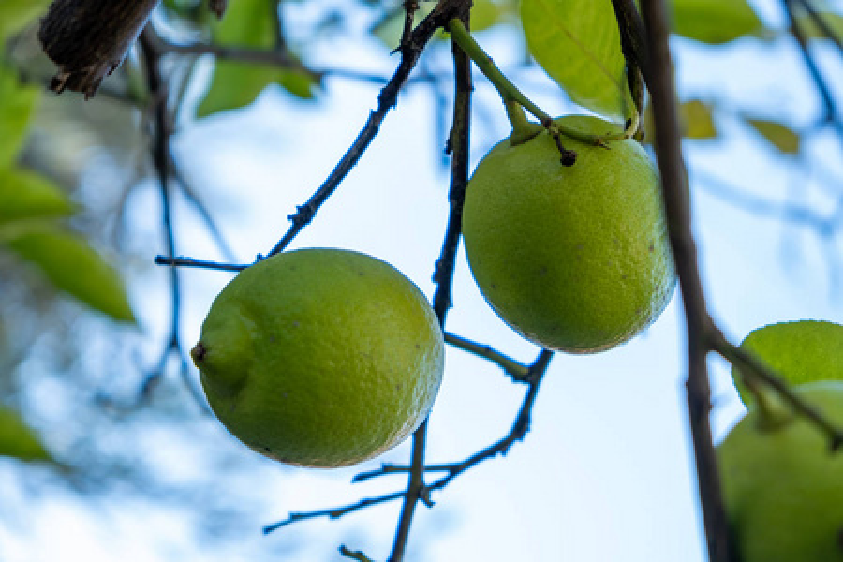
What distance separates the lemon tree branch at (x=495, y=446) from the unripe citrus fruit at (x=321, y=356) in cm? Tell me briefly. About 11.4 centimeters.
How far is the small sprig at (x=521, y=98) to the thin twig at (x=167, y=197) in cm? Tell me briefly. Around 22.4 centimeters, point to point.
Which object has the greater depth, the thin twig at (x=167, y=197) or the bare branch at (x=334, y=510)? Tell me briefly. Probably the thin twig.
